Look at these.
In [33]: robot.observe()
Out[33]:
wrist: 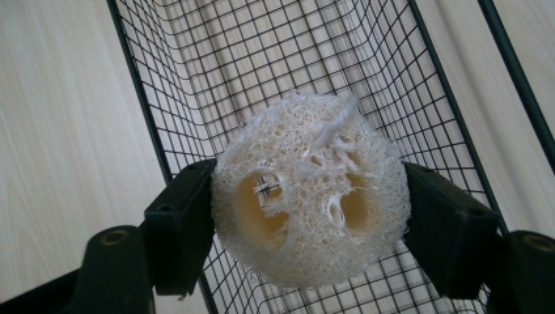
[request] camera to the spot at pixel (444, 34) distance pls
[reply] About 21.3 centimetres.
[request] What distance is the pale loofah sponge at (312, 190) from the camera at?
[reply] About 7.1 centimetres.
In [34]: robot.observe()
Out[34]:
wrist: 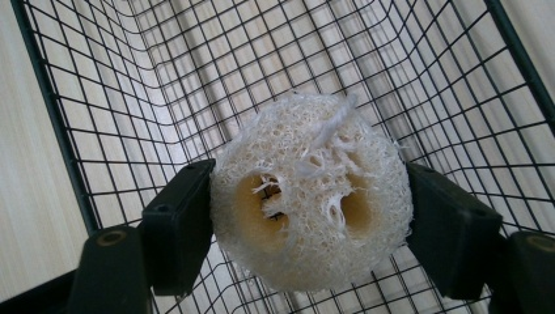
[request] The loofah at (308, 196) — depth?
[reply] About 7.1 centimetres.
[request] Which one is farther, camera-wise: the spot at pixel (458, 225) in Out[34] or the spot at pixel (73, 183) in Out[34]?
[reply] The spot at pixel (73, 183) in Out[34].
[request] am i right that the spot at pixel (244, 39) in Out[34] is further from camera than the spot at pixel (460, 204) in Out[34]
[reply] Yep.
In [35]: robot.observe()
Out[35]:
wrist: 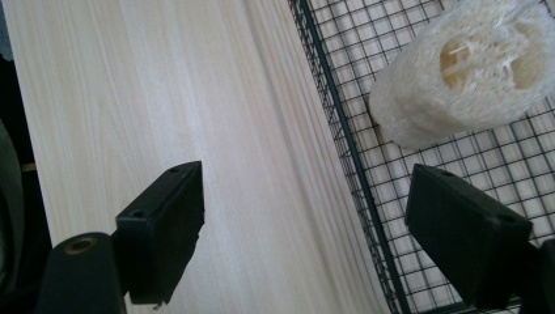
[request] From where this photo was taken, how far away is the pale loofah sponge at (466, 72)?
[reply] About 13.1 centimetres.
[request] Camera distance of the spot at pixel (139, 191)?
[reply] About 22.7 centimetres.
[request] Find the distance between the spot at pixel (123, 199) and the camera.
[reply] About 22.8 centimetres.
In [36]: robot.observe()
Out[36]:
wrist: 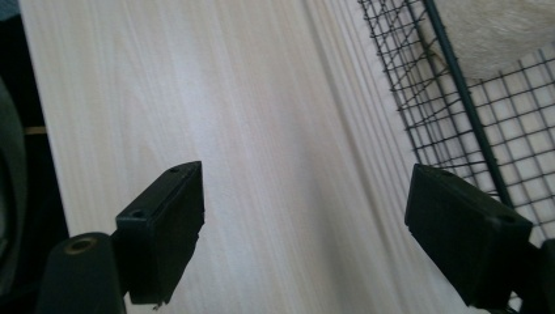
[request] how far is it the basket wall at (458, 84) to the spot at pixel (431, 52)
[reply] About 9.6 centimetres.
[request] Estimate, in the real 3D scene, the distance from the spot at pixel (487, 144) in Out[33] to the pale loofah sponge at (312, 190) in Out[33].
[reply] About 20.0 centimetres.
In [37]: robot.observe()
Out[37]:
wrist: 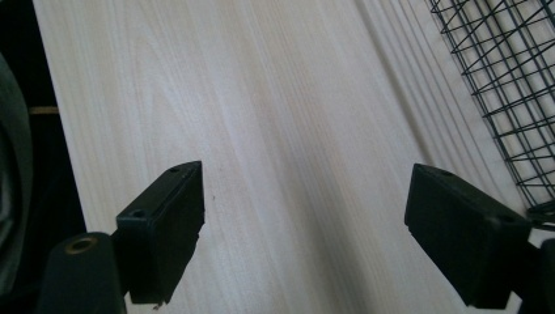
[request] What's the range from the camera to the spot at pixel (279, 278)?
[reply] About 15.9 centimetres.
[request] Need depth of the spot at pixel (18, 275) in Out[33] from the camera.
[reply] About 23.6 centimetres.
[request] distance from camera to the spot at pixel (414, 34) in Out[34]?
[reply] About 15.8 centimetres.
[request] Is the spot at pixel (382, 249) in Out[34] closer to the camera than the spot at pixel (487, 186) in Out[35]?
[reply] Yep.
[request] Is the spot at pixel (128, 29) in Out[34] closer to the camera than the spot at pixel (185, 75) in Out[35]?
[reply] Yep.
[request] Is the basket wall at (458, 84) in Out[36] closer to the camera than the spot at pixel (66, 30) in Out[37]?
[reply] Yep.
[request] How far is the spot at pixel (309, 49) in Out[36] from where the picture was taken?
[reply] About 19.5 centimetres.
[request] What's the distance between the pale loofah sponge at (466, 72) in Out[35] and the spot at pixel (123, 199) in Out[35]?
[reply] About 24.4 centimetres.
